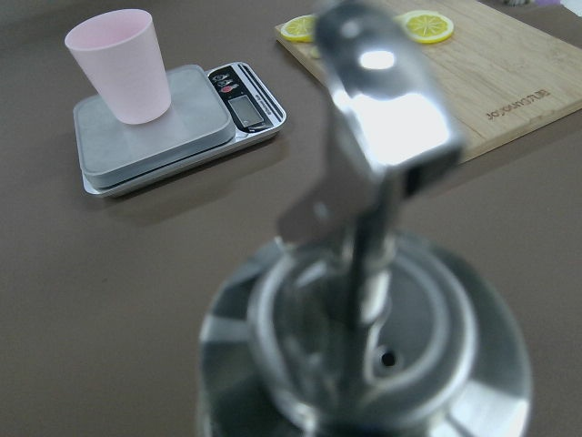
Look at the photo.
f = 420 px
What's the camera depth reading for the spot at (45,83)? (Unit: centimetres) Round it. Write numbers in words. fifty-eight centimetres
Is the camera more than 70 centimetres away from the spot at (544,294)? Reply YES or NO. NO
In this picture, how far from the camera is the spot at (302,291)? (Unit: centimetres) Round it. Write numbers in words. fourteen centimetres
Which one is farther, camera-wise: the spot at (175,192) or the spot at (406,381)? the spot at (175,192)
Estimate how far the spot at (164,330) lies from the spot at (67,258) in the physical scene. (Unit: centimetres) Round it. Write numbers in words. twelve centimetres
